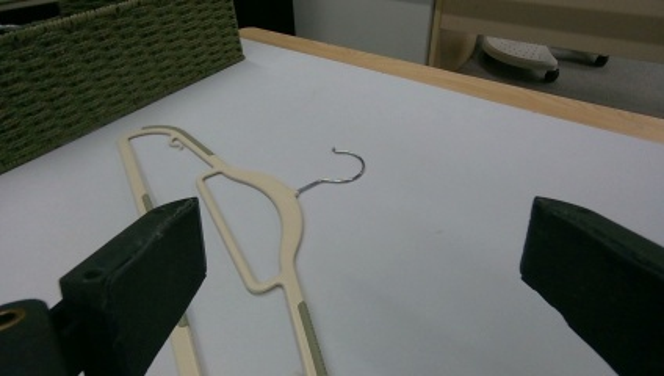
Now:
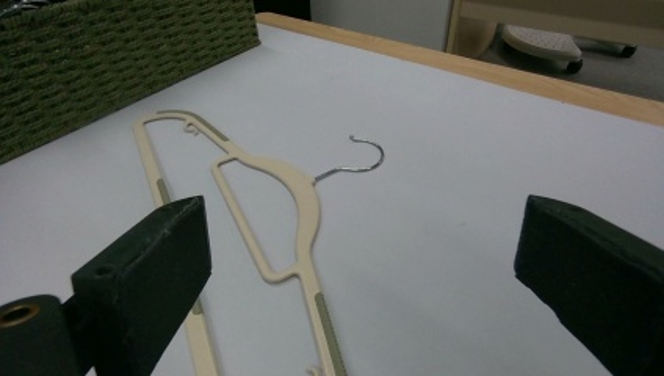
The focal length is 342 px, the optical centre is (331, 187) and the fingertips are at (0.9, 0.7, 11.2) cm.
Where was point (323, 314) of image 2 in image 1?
[306, 323]
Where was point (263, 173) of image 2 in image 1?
[248, 186]
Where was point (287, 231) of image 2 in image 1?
[271, 242]
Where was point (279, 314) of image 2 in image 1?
[263, 323]
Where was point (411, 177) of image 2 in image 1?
[391, 187]
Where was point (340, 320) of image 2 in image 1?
[323, 328]
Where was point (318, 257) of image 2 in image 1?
[302, 267]
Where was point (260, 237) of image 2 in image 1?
[245, 249]
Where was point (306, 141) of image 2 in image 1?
[289, 154]
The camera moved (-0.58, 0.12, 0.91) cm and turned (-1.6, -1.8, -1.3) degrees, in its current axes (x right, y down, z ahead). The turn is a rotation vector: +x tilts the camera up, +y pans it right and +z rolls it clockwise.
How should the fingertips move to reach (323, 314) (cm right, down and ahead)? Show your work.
Same point in image 1: (306, 323)
Lens distortion: small
With the camera's turn undone = (306, 323) rotated by (1.6, 1.8, 1.3) degrees = (314, 311)
Shift in x = 314 − 323 = -9 px, too small to triangulate
Estimated depth ≈ 21.1 cm
Right of the camera = (x − centre x) × depth ÷ focal length = (323 − 331) × 21.1 ÷ 342 = -0.5 cm
Down from the camera = (y − centre y) × depth ÷ focal length = (314 − 187) × 21.1 ÷ 342 = 7.8 cm
Offset = (right, down, depth) − fingertips = (-0.5, 7.8, 21.1) − (0.9, 0.7, 11.2) = (-1.4, 7.1, 9.9) cm
Between the fingers? no
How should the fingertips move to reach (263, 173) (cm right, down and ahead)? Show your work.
Same point in image 1: (248, 186)
Lens distortion: small
With the camera's turn undone = (248, 186) rotated by (1.6, 1.8, 1.3) degrees = (259, 175)
Shift in x = 259 − 263 = -4 px, too small to triangulate
Estimated depth ≈ 31.7 cm
Right of the camera = (x − centre x) × depth ÷ focal length = (263 − 331) × 31.7 ÷ 342 = -6.3 cm
Down from the camera = (y − centre y) × depth ÷ focal length = (173 − 187) × 31.7 ÷ 342 = -1.3 cm
Offset = (right, down, depth) − fingertips = (-6.3, -1.3, 31.7) − (0.9, 0.7, 11.2) = (-7.2, -2.0, 20.5) cm
Between the fingers? no
